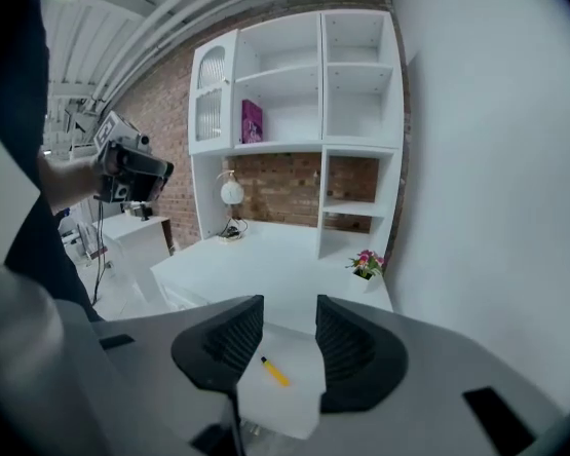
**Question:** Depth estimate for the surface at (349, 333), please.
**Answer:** From where the picture was taken, the surface at (349, 333) is about 2.6 in away.

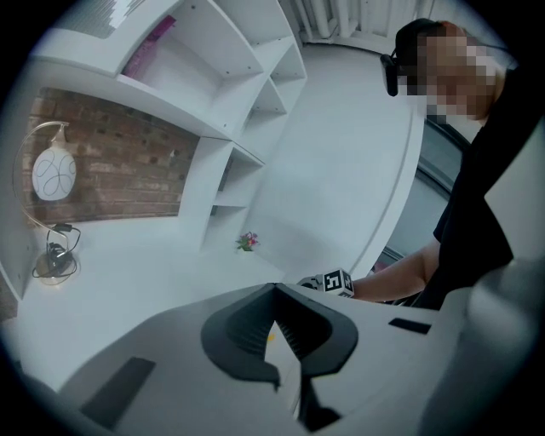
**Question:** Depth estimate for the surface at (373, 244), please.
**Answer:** From where the picture was taken, the surface at (373, 244) is about 26.3 in away.

